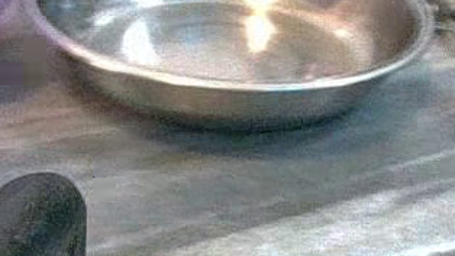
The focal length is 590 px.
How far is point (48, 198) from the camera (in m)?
0.088
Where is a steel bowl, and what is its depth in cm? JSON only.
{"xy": [200, 29], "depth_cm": 25.7}
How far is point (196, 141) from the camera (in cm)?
20.3
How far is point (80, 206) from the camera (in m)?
0.098
